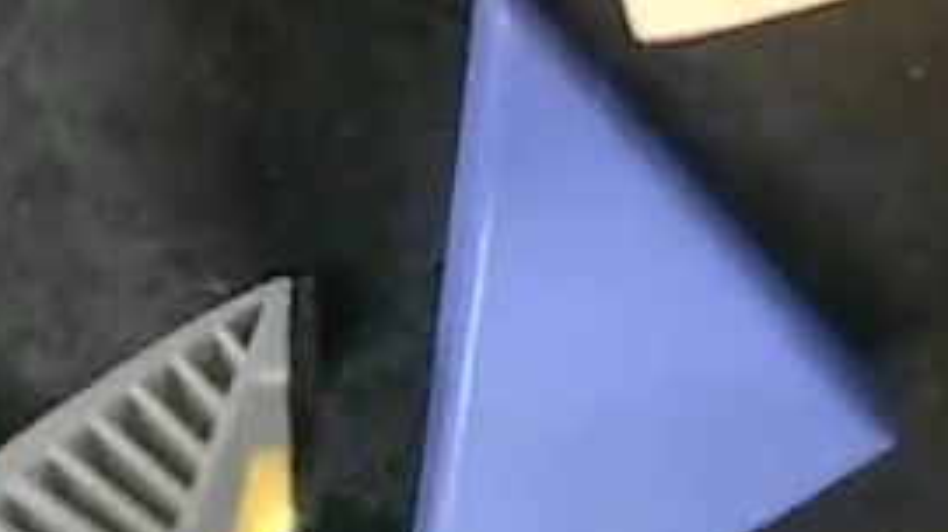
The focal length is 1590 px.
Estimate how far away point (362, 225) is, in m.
0.117
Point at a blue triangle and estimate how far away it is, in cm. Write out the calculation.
Position in the image: (641, 397)
Endpoints: (439, 346), (870, 396)
Span in pixels = √((870 - 439)² + (396 - 346)²) = 434 px
True span ≈ 3.2 cm
Depth = focal length × true span / span in pixels = 1590 × 3.2 / 434 = 11.7 cm
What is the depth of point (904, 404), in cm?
12.7
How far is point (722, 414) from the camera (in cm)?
11.7
